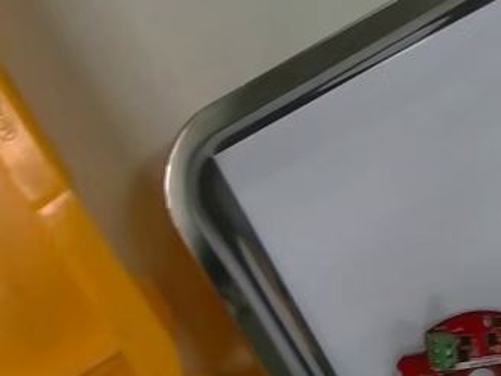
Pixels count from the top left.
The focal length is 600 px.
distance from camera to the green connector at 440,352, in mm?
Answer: 294
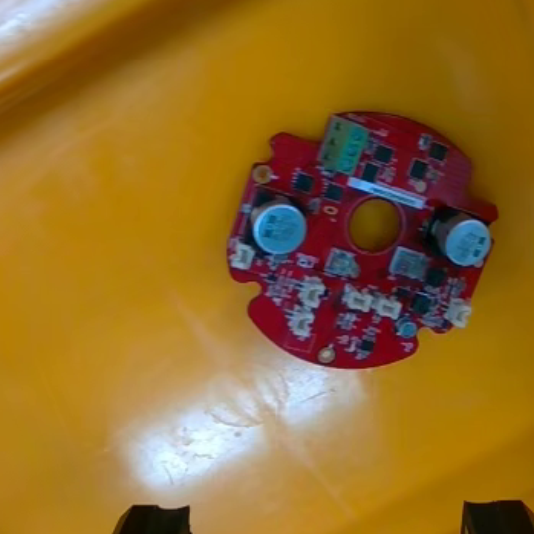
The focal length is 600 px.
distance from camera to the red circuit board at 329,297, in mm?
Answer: 209
